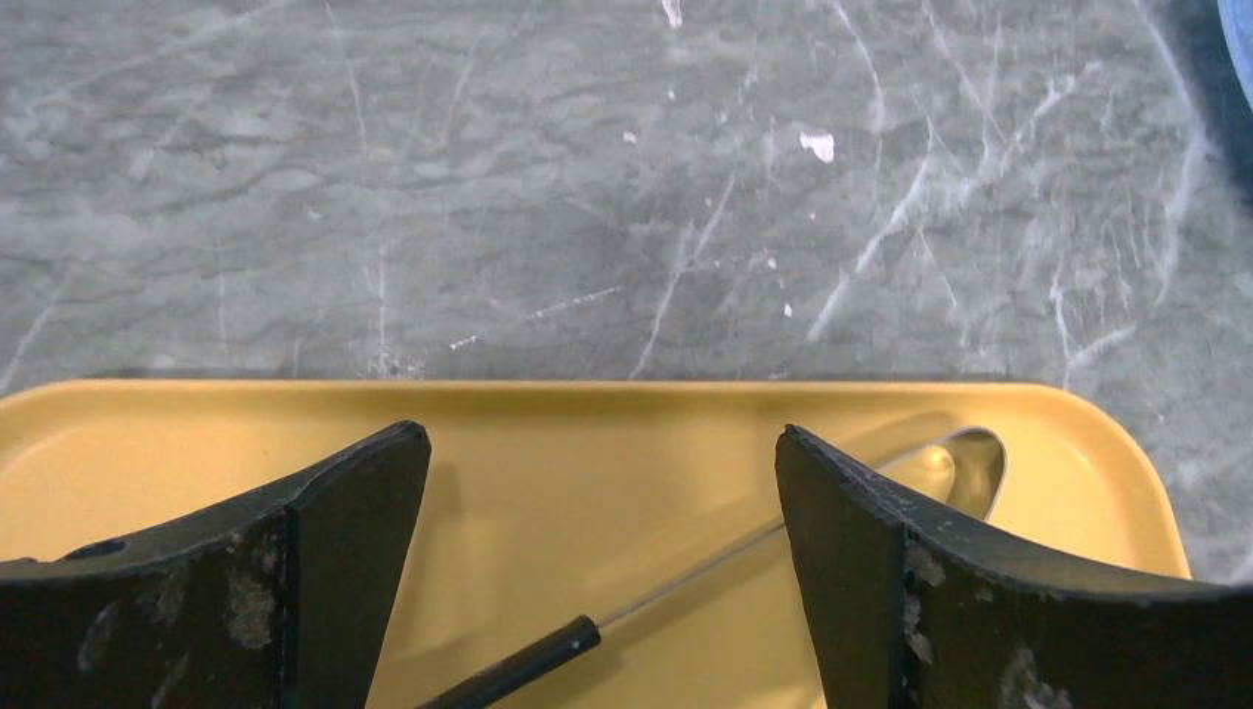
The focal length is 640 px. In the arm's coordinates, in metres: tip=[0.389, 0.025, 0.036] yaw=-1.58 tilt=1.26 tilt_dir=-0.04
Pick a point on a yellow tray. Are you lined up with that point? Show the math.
Yellow tray: at (597, 480)
Going straight down, the gripper lands at: (594, 452)
Gap right in the picture ≈ 0.001 m
Gap up in the picture ≈ -0.007 m
Picture right, in the arm's axes = (cos(yaw), sin(yaw)) = (cos(-1.58), sin(-1.58)) = (-0.009, -1.000)
Picture up, in the arm's axes = (-sin(yaw), cos(yaw)) = (1.000, -0.009)
Move = gap right × picture right + gap up × picture up = 0.001 × (-0.009, -1.000) + (-0.007) × (1.000, -0.009) = (-0.007, -0.001) m
Goal = tip + move = (0.389, 0.025) + (-0.007, -0.001) = (0.382, 0.024) m
Length of the move = √((-0.007)² + (-0.001)²) = 0.007 m
Lined up (within 0.02 m)? 0.007 < 0.02, so yes
